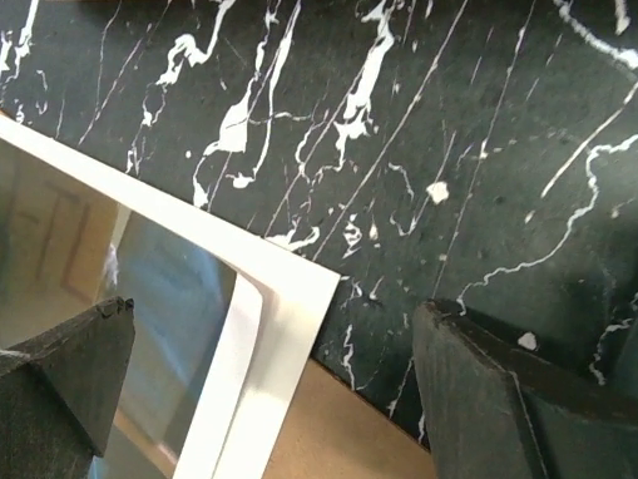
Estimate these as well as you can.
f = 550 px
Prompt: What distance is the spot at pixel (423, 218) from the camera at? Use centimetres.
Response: 16.4 cm

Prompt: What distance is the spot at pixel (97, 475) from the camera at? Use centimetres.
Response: 21.7 cm

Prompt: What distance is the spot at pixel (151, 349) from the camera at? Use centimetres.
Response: 20.8 cm

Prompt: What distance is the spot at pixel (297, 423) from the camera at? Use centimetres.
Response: 17.7 cm

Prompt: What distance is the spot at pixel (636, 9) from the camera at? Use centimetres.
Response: 14.2 cm

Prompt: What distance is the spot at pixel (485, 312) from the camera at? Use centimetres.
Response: 15.4 cm

